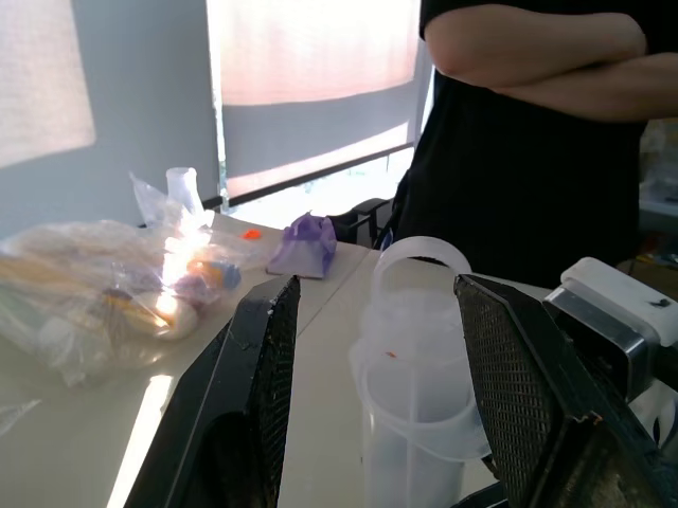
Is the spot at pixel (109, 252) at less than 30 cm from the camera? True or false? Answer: false
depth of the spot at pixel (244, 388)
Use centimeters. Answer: 6.1 cm
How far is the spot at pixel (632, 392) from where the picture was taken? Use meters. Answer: 0.150 m
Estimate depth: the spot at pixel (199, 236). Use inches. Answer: 24.4 in
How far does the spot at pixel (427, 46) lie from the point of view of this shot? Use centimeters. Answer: 60.1 cm
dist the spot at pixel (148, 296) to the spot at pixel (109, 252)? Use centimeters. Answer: 8.9 cm
